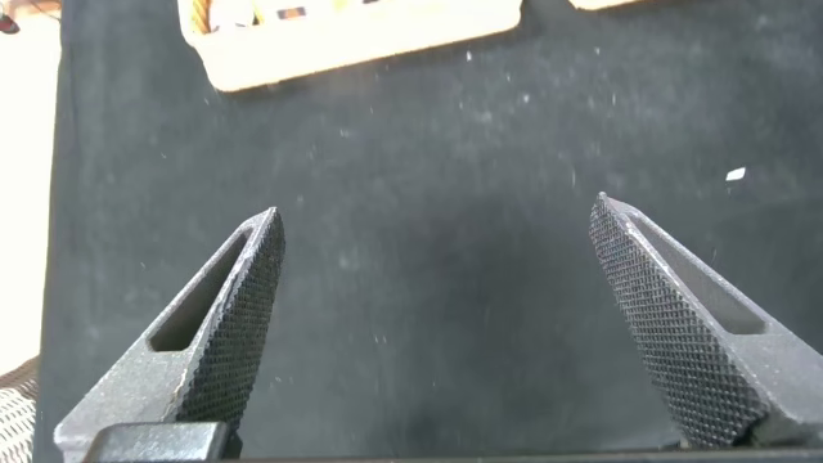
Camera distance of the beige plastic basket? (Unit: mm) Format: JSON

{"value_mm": 460}

